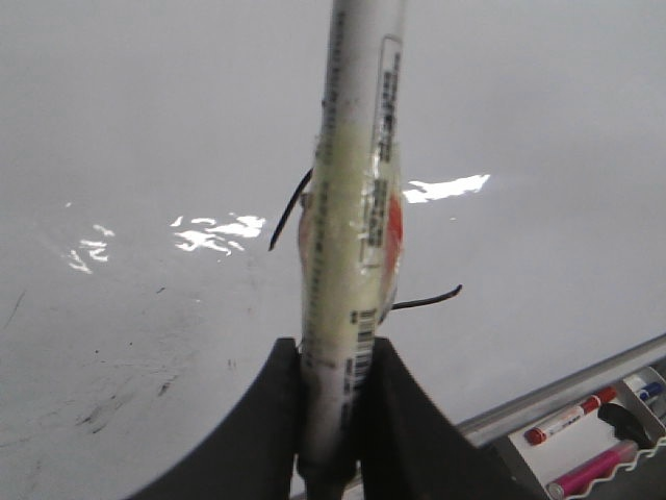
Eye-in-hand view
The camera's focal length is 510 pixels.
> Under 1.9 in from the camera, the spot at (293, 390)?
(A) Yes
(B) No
B
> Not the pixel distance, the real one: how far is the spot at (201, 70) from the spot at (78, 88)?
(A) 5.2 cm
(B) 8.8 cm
A
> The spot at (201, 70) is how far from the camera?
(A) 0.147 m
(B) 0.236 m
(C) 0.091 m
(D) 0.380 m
B
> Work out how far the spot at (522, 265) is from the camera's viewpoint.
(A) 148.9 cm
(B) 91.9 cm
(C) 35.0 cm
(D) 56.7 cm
C
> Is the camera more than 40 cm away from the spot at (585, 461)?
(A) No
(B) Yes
B
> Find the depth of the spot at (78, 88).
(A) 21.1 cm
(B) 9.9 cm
A
